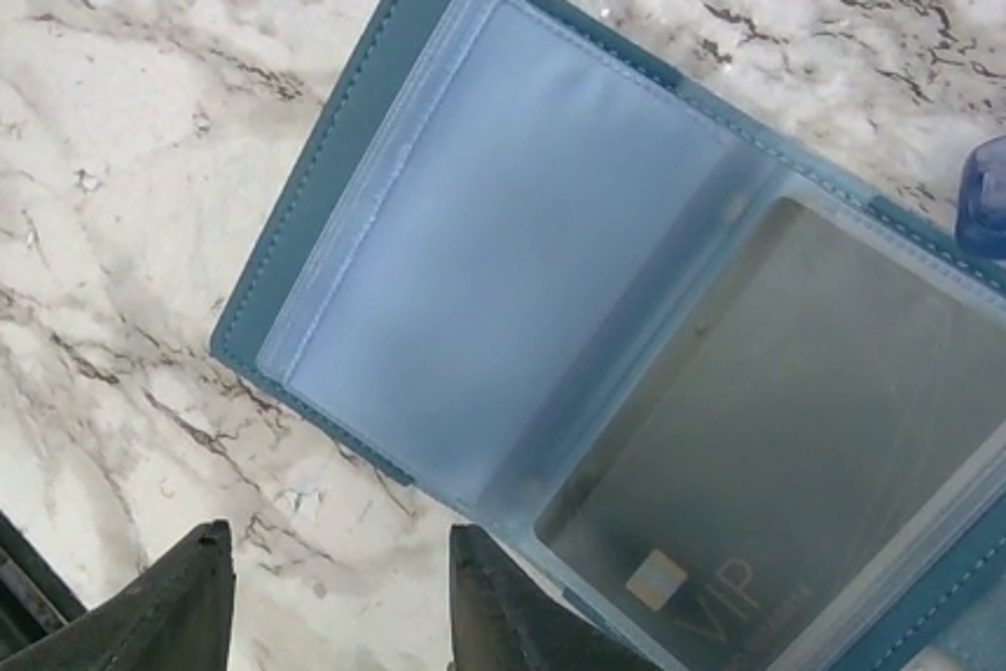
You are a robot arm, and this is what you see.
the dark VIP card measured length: 9 cm
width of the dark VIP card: 5 cm
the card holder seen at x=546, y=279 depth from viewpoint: 18 cm
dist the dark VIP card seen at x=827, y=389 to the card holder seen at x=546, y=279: 6 cm
